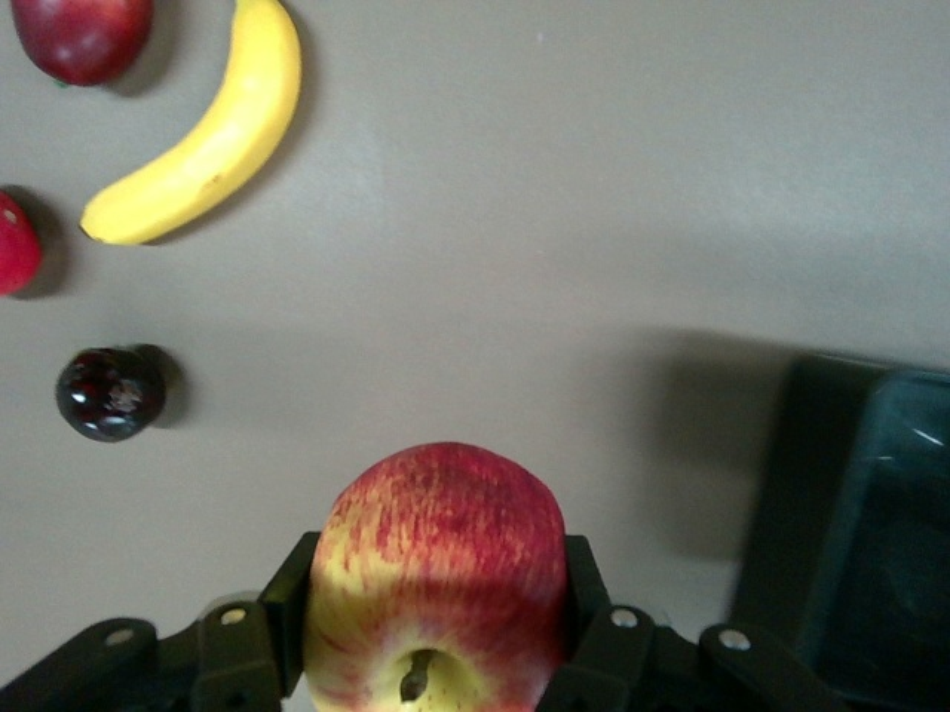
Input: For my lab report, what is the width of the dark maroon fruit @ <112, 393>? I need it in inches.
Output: 2.3 in
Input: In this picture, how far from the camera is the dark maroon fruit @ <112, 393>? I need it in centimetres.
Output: 35.5 cm
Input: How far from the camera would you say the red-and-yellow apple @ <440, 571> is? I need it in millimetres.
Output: 118 mm
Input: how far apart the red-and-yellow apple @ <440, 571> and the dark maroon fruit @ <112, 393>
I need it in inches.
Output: 12.8 in
